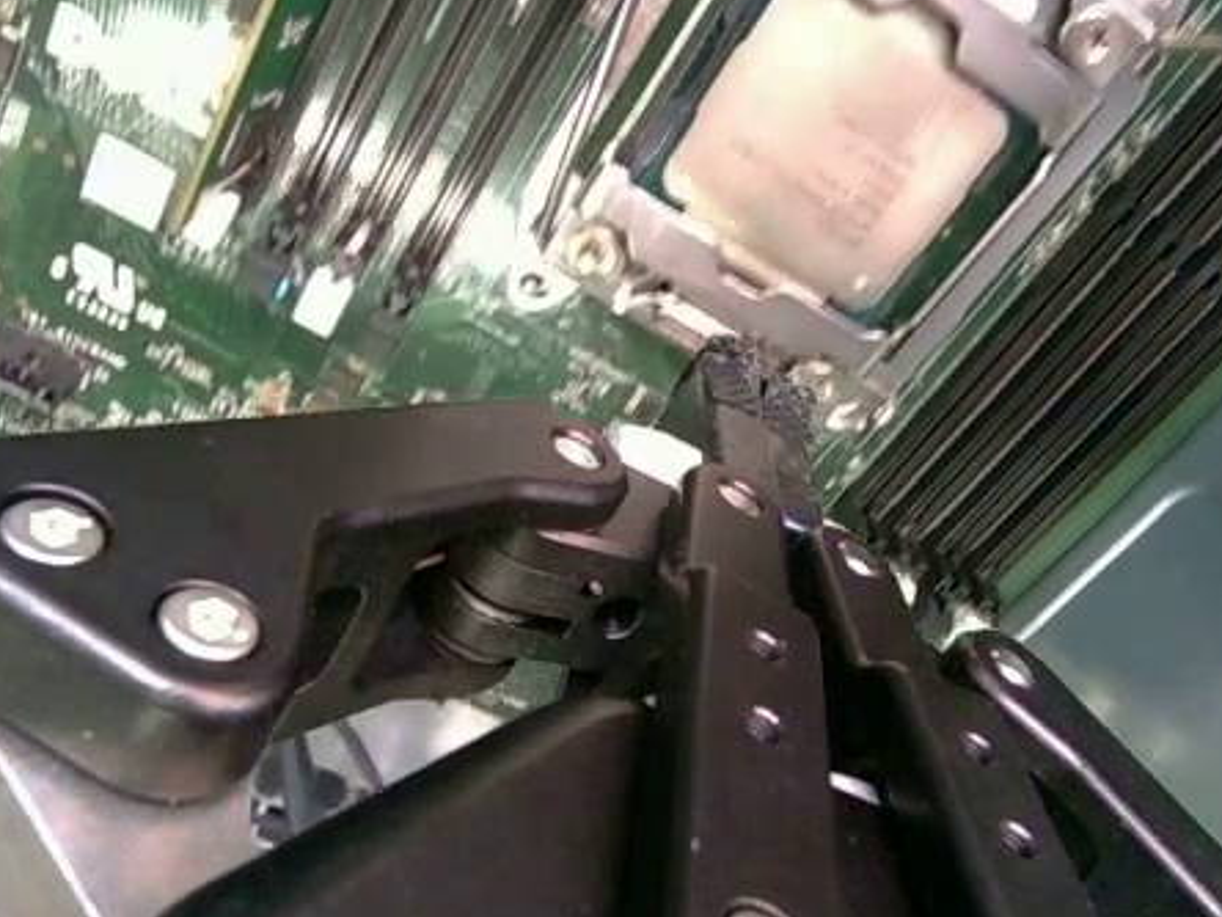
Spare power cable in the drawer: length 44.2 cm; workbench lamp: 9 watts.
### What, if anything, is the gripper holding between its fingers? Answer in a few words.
Nothing

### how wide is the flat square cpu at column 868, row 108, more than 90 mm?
no

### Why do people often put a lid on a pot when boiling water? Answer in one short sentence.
A lid keeps the heat in, so the water boils faster.

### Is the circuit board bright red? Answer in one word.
No

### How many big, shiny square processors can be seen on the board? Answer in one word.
One

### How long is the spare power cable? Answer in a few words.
44.2 cm

